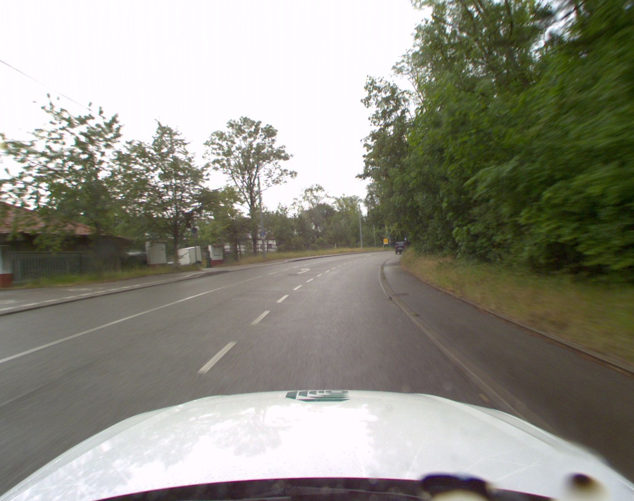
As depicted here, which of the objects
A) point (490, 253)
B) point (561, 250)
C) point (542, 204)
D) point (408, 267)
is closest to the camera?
point (542, 204)

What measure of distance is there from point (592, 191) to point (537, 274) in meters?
2.71

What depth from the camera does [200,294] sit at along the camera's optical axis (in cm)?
1211

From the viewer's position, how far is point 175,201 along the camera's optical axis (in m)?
22.1

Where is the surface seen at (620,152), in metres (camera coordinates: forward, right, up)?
(5.14, 4.04, 1.29)

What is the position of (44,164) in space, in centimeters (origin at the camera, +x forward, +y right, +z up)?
(1565, -1134, 352)

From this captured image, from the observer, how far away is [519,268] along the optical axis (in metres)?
8.37

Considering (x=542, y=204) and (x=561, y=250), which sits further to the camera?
(x=561, y=250)

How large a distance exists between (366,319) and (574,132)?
4.91 metres

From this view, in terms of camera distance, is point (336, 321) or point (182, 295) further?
point (182, 295)

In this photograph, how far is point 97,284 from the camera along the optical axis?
15.1m

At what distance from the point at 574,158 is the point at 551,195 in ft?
2.40

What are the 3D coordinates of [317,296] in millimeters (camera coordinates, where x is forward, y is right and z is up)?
(11439, 24, -1364)

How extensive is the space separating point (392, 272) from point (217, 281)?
842 cm

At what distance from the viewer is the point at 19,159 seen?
1571 centimetres

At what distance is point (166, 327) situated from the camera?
7.25 m

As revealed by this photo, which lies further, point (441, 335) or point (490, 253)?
point (490, 253)

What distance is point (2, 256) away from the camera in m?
15.7

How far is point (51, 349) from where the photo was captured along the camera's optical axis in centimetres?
570

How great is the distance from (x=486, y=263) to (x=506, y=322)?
5461 millimetres

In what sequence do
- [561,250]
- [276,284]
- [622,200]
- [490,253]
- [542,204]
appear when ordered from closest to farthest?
[622,200]
[542,204]
[561,250]
[490,253]
[276,284]

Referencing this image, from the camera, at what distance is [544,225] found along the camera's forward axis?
741 centimetres

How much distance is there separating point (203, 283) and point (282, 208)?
144 feet
